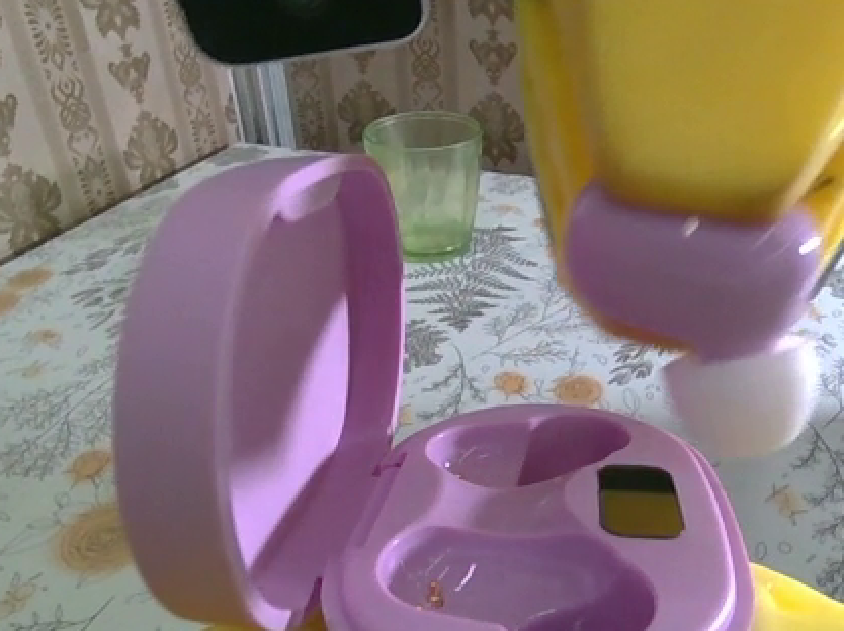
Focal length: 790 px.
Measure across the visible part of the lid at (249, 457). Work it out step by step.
Real size ≈ 3.6 cm
Endpoints: (231, 621), (282, 161)
Size in pixels = √((282 − 231)² + (621 − 161)²) = 463 px
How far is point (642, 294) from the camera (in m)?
0.07
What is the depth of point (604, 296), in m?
0.07
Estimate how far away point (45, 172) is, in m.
0.62
